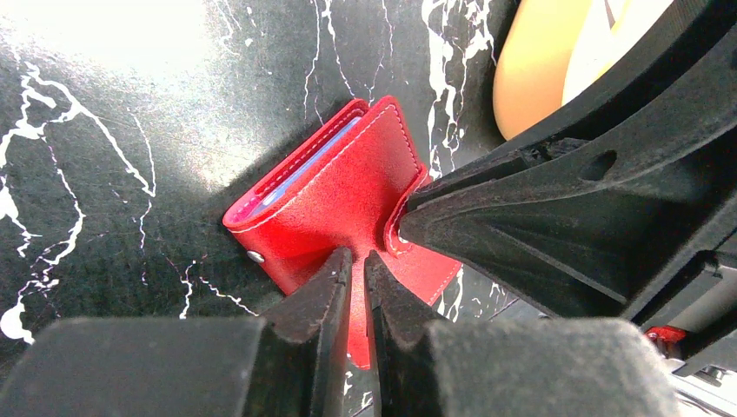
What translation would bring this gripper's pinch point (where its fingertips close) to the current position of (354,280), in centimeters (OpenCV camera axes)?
(-0.1, 1.1, 0.8)

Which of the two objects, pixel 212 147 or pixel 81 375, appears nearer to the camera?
pixel 81 375

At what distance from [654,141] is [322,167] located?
0.09 m

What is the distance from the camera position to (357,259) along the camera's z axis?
155 mm

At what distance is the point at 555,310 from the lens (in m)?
0.13

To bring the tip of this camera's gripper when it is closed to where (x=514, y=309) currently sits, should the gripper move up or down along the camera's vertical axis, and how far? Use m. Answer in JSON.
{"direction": "down", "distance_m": 0.063}

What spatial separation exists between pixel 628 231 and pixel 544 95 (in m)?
0.10

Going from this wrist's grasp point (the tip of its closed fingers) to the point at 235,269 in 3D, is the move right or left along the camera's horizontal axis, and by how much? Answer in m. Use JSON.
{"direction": "left", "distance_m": 0.044}

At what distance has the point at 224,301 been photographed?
0.448 ft

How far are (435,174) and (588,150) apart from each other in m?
0.10

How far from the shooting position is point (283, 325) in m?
0.07

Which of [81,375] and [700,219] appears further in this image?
[700,219]

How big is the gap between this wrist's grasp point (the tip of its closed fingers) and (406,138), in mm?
52

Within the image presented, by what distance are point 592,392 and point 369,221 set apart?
0.408 ft

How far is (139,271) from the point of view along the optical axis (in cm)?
11.5

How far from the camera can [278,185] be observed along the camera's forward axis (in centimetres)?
13.4

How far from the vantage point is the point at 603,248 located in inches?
4.48

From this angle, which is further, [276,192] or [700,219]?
[276,192]

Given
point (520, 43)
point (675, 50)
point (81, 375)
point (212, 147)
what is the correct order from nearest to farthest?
point (81, 375), point (675, 50), point (212, 147), point (520, 43)

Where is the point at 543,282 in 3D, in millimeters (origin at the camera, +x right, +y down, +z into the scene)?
(64, 25, 132)

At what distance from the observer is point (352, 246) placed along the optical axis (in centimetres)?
15.0

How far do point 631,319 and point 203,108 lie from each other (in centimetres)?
14.3

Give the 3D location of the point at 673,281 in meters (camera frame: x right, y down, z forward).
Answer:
(0.081, 0.018, 0.096)

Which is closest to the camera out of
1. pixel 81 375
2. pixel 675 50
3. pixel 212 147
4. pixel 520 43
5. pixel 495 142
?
pixel 81 375

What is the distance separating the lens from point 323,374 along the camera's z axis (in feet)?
0.22

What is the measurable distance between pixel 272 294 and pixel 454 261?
0.10 meters

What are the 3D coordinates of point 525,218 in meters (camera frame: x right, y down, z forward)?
(0.052, 0.002, 0.119)
